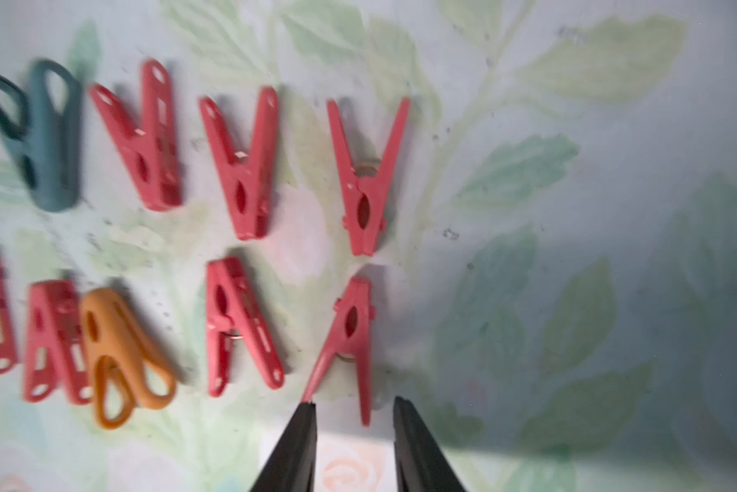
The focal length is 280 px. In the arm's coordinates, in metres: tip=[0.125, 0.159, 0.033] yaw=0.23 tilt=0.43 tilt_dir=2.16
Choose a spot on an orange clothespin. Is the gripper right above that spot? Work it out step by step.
Orange clothespin: at (118, 347)
Going straight down, the gripper lands at: (356, 383)
Offset right in the image: about -0.102 m
Offset up in the image: about 0.011 m
Image right, in the arm's axes = (cos(yaw), sin(yaw)) = (cos(0.23), sin(0.23)) = (0.974, 0.228)
Image up, in the arm's axes = (-sin(yaw), cos(yaw)) = (-0.228, 0.974)
Move = offset right * image right + offset up * image up = -0.102 * (0.974, 0.228) + 0.011 * (-0.228, 0.974) = (-0.102, -0.013) m
New position = tip + move = (0.125, 0.159) + (-0.102, -0.013) = (0.023, 0.146) m
Length of the move = sqrt((-0.102)^2 + (-0.013)^2) = 0.103 m
Lined up (within 0.02 m)? 0.103 >= 0.02, so no
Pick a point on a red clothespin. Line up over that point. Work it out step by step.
Red clothespin: at (148, 146)
Going straight down, the gripper lands at: (356, 383)
Offset right in the image: about -0.088 m
Offset up in the image: about 0.090 m
Image right, in the arm's axes = (cos(yaw), sin(yaw)) = (cos(0.23), sin(0.23)) = (0.974, 0.228)
Image up, in the arm's axes = (-sin(yaw), cos(yaw)) = (-0.228, 0.974)
Move = offset right * image right + offset up * image up = -0.088 * (0.974, 0.228) + 0.090 * (-0.228, 0.974) = (-0.106, 0.068) m
New position = tip + move = (0.125, 0.159) + (-0.106, 0.068) = (0.019, 0.227) m
Length of the move = sqrt((-0.106)^2 + 0.068^2) = 0.126 m
Lined up already (within 0.02 m)? 0.126 >= 0.02, so no
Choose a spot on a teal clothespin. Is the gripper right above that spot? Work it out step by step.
Teal clothespin: at (42, 139)
Going straight down, the gripper lands at: (356, 383)
Offset right in the image: about -0.137 m
Offset up in the image: about 0.094 m
Image right, in the arm's axes = (cos(yaw), sin(yaw)) = (cos(0.23), sin(0.23)) = (0.974, 0.228)
Image up, in the arm's axes = (-sin(yaw), cos(yaw)) = (-0.228, 0.974)
Move = offset right * image right + offset up * image up = -0.137 * (0.974, 0.228) + 0.094 * (-0.228, 0.974) = (-0.155, 0.060) m
New position = tip + move = (0.125, 0.159) + (-0.155, 0.060) = (-0.030, 0.219) m
Length of the move = sqrt((-0.155)^2 + 0.060^2) = 0.166 m
Lined up (within 0.02 m)? 0.166 >= 0.02, so no
